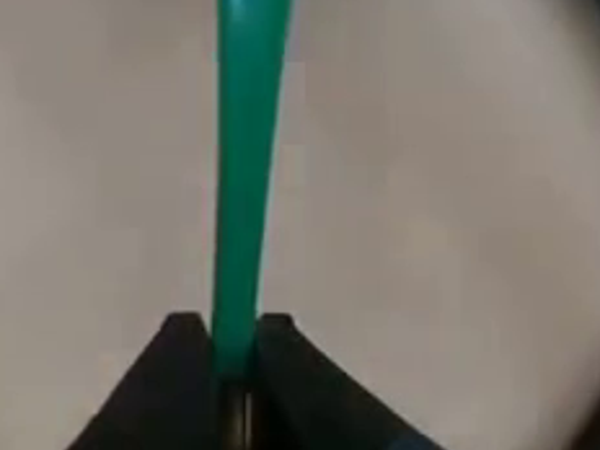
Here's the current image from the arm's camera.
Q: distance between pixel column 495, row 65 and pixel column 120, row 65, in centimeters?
roughly 18.2cm
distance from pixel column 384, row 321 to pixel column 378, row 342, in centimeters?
Roughly 0.9cm.
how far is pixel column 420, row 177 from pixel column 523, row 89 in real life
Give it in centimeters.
roughly 7.4cm
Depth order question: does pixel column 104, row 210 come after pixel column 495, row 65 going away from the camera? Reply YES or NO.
NO
